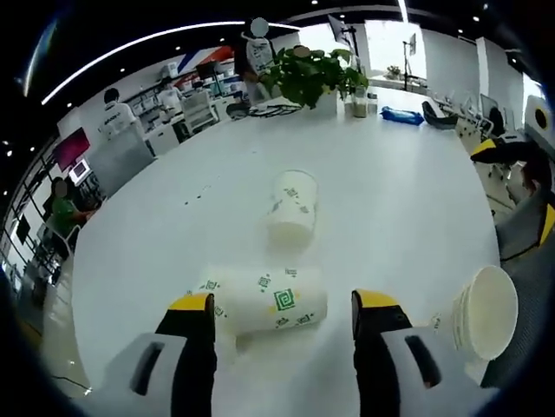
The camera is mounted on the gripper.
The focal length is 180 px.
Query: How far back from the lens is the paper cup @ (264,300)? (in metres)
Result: approx. 0.136 m
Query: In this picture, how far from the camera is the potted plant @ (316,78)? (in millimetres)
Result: approx. 494 mm
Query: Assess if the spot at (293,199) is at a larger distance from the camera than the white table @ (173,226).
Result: nope
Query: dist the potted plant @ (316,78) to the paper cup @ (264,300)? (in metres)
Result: approx. 0.633 m
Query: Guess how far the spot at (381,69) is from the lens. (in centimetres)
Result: approx. 343.2 cm
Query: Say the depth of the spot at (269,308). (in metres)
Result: approx. 0.134 m
